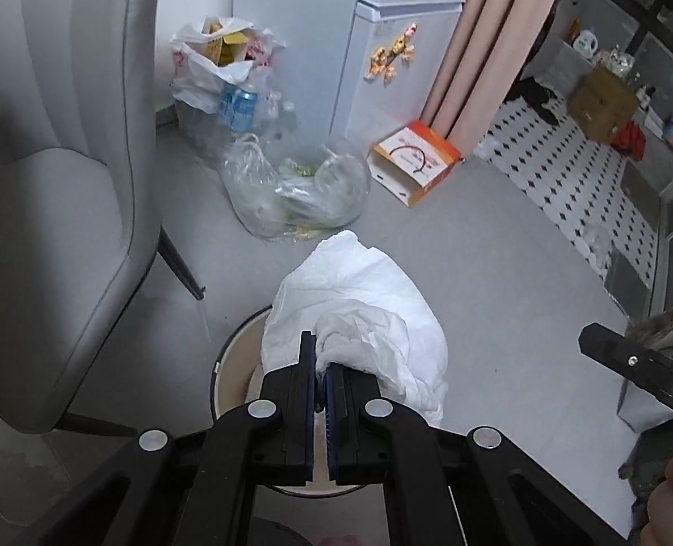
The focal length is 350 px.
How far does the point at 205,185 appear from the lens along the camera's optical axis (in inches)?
38.36

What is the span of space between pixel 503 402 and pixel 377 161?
817mm

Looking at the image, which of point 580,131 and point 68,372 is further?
point 580,131

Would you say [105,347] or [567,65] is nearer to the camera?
[105,347]

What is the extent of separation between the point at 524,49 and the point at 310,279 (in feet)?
3.417

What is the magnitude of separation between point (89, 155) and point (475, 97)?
1071mm

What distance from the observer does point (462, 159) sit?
118.1 cm

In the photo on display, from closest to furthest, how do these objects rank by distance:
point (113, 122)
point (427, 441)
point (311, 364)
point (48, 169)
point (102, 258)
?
point (427, 441) < point (311, 364) < point (113, 122) < point (102, 258) < point (48, 169)

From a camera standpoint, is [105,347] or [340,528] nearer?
[340,528]

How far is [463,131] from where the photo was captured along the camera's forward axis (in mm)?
1084

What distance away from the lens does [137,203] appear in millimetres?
352

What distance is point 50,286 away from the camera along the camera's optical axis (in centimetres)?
33.6

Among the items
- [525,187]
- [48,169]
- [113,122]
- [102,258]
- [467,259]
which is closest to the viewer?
[113,122]

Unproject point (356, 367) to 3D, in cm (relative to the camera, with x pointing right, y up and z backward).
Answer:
(0.6, -2.8, -10.2)

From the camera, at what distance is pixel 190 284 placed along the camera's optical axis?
73.2 cm

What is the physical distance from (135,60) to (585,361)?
4.392 ft

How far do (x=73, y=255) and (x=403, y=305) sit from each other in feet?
1.408

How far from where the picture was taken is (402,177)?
1.029m

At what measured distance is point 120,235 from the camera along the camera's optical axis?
0.390 meters

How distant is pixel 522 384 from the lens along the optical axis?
0.870 meters

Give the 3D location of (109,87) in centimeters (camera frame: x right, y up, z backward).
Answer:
(-20.6, 16.9, -23.6)

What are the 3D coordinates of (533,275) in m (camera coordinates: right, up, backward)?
(0.670, -0.016, -1.054)

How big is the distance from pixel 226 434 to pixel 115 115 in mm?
324
